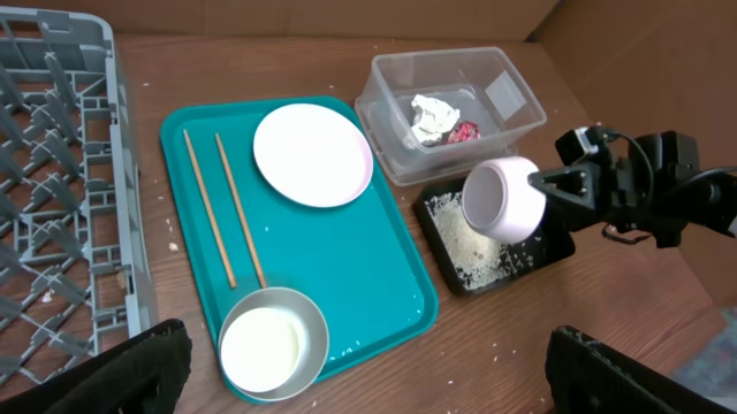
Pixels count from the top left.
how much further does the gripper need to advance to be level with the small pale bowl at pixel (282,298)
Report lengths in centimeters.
28.2 centimeters.
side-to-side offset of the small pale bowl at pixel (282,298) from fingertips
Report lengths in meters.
Left 0.104 meters.
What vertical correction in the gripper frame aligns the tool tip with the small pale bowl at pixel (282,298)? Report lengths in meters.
Down 0.221 meters.
